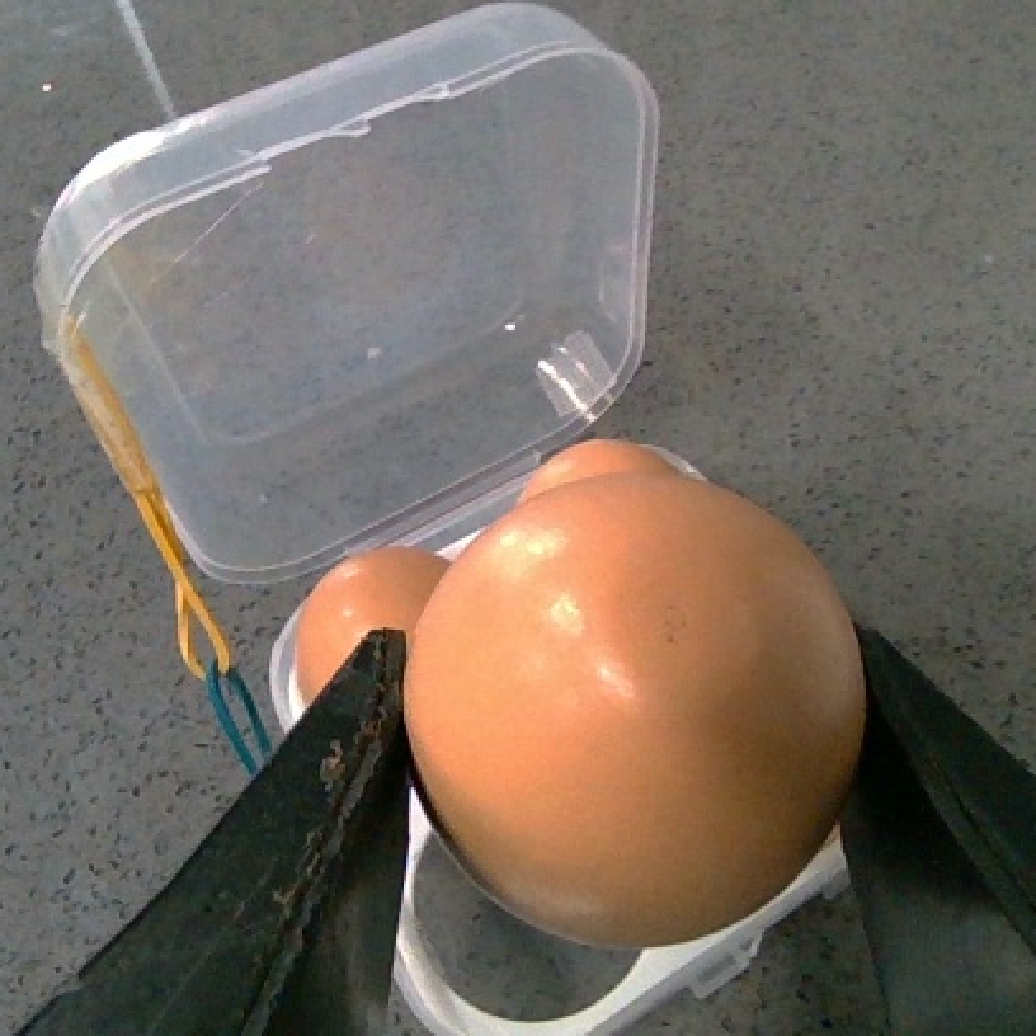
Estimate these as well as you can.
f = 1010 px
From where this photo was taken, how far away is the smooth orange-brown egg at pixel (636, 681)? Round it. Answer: 8cm.
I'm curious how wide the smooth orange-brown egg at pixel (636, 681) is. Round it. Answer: 4cm.
